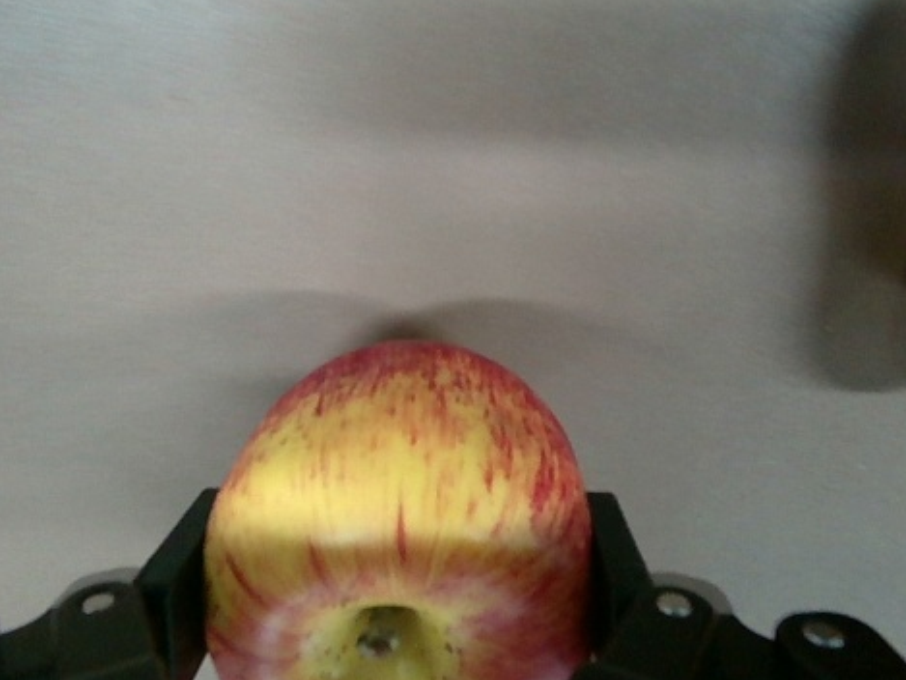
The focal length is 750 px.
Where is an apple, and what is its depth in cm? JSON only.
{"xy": [398, 539], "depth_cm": 11.1}
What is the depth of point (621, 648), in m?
0.10
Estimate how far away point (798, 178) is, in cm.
17.3
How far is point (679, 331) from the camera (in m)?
0.18
